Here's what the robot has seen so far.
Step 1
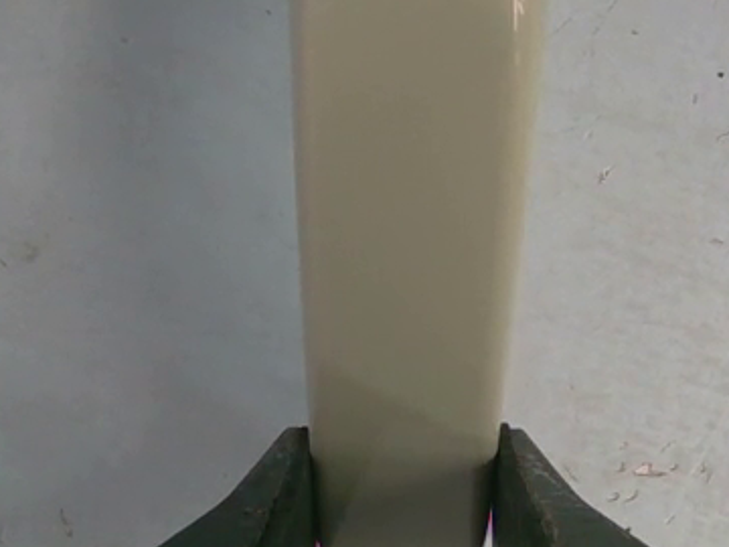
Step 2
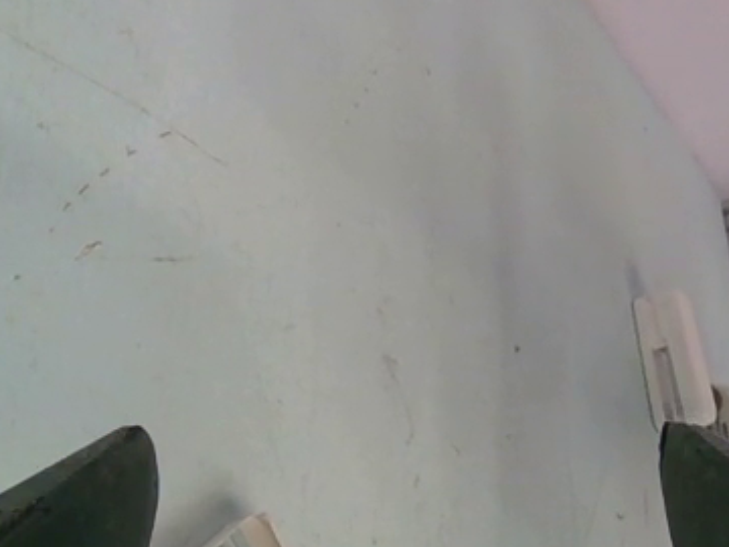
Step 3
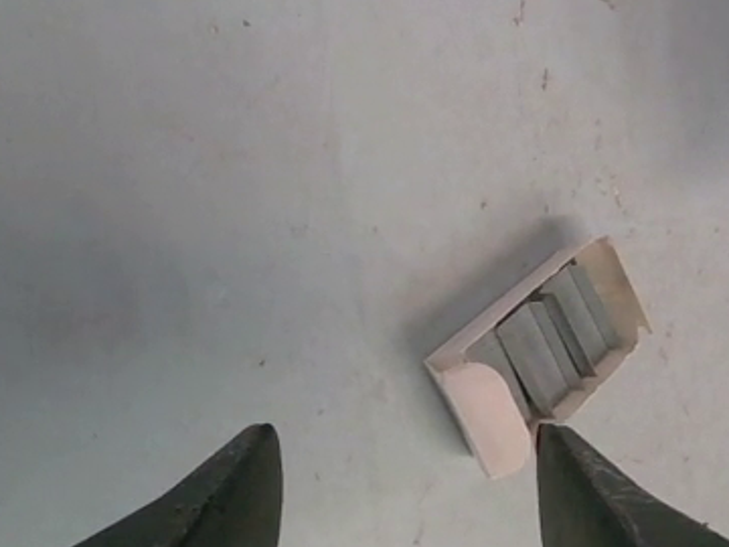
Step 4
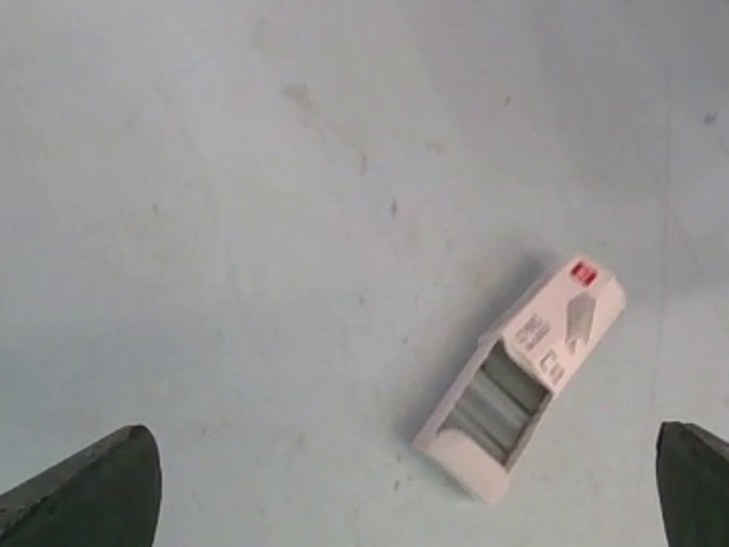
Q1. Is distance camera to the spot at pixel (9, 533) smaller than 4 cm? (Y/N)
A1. N.

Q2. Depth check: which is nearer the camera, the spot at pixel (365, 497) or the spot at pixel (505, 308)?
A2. The spot at pixel (365, 497).

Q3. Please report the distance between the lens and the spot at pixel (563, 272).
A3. 31 cm.

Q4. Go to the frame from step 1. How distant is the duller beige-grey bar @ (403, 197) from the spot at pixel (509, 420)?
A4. 8 cm.

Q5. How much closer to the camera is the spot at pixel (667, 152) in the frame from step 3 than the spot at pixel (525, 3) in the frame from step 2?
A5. 38 cm.

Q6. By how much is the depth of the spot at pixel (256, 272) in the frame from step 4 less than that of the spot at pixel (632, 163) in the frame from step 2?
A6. 48 cm.

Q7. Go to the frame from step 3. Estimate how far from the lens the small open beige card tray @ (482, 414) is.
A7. 19 cm.

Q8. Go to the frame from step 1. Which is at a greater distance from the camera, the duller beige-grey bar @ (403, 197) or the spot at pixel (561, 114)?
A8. The spot at pixel (561, 114).

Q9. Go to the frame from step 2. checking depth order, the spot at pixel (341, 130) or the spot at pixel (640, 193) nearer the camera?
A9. The spot at pixel (341, 130).

